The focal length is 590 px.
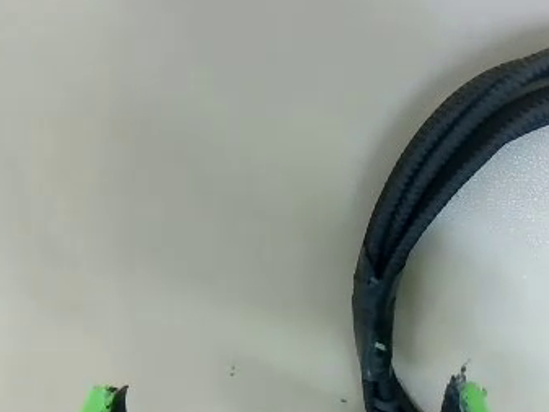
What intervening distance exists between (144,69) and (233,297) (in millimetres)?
73

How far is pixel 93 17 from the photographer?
154mm

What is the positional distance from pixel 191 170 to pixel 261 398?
80 millimetres

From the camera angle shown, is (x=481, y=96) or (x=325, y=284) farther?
(x=325, y=284)

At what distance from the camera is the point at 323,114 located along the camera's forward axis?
0.158m

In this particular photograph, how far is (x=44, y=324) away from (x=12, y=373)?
30 millimetres

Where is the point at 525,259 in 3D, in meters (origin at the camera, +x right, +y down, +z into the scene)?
(0.075, 0.016, 0.165)

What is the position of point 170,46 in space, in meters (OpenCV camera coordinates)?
(-0.029, -0.044, 0.155)

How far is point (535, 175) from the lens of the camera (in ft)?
0.514

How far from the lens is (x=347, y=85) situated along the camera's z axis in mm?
154

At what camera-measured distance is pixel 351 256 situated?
170mm

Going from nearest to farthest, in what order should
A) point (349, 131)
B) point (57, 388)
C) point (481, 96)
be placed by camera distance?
point (481, 96) → point (349, 131) → point (57, 388)

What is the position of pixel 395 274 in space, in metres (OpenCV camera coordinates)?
(0.032, 0.018, 0.155)

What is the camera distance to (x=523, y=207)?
0.526 feet

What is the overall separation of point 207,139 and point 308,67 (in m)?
0.034

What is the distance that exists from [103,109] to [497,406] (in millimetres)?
159

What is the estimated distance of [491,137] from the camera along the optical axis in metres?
0.140

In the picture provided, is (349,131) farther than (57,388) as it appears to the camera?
No

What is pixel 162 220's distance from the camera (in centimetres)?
17.2

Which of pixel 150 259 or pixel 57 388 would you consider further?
pixel 57 388

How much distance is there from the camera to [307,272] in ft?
0.568

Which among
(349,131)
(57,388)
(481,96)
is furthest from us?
(57,388)

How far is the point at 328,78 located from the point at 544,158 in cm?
6.6
